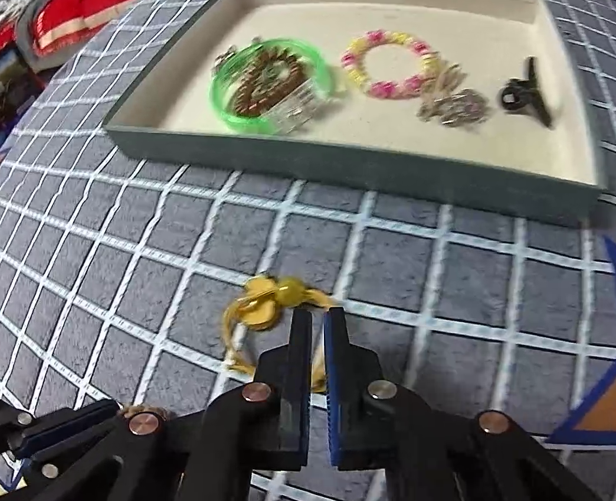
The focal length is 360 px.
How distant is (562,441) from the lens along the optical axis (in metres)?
0.110

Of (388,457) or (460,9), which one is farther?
(460,9)

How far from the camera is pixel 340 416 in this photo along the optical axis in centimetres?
7.4

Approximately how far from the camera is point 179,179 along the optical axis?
8.35 inches

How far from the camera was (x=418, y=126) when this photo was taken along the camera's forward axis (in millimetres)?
190

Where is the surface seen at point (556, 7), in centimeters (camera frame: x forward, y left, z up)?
(23.5, -24.8, 23.6)

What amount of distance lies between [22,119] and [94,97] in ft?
0.460

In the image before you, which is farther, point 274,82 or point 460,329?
point 274,82

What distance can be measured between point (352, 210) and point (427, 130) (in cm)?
6.6

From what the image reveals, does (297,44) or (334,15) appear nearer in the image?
(297,44)

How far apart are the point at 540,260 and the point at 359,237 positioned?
3.53 inches

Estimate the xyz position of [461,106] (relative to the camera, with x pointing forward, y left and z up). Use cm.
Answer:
(18.2, -8.7, 8.1)

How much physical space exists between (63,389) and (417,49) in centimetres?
31.3

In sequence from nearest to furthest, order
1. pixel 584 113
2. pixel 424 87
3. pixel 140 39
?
1. pixel 584 113
2. pixel 424 87
3. pixel 140 39

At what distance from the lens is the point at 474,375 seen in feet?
0.436

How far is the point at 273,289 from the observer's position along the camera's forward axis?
0.161m

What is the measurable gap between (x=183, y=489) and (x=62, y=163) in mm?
303

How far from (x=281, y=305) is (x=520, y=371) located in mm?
110

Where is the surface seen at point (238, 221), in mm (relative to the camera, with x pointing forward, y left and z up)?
(188, 37, 15)

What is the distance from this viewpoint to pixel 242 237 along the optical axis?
0.184m

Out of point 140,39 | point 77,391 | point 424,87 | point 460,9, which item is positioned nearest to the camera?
point 77,391

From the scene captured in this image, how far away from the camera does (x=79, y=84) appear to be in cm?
31.9

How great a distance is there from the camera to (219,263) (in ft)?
0.591
